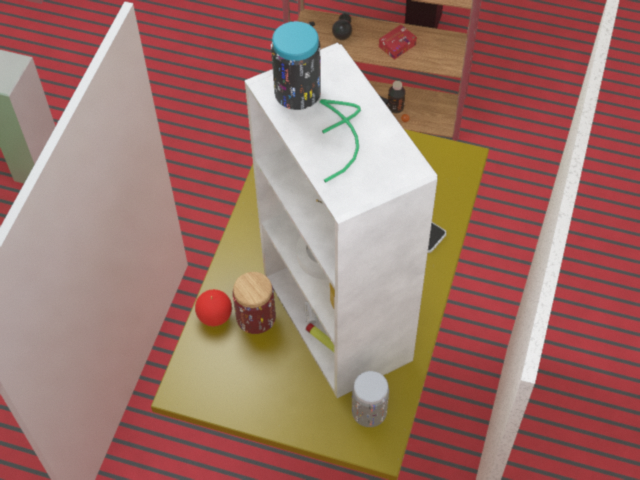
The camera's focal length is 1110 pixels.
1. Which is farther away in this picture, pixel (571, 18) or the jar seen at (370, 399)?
Pixel (571, 18).
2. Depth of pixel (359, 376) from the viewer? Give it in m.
Approximately 2.1m.
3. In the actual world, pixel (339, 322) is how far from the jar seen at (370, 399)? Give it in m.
Approximately 0.2m.
